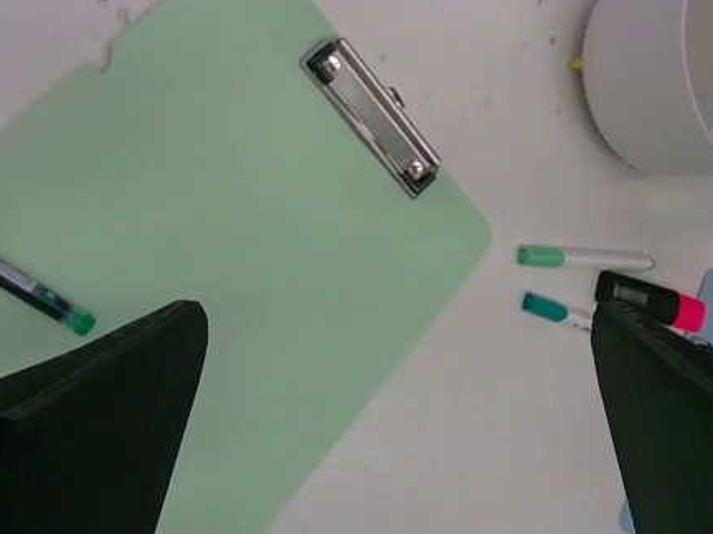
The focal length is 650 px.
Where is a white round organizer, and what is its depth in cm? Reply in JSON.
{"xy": [690, 33], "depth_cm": 38.0}
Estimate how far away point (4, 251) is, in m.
0.267
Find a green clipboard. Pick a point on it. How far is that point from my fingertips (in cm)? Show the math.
Where the fingertips would meet: at (396, 315), depth ~ 14.9 cm
Green clipboard: at (192, 170), depth ~ 30.6 cm
Forward = object depth - fingertip depth = 30.6 - 14.9 = 15.7 cm
Right of the fingertips ~ -10.4 cm
Down from the fingertips ~ -5.1 cm
Distance = sqrt(forward**2 + right**2 + down**2) = sqrt(15.7**2 + (-10.4)**2 + (-5.1)**2) = 19.5 cm
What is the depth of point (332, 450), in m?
0.350
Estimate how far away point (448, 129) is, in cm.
38.3
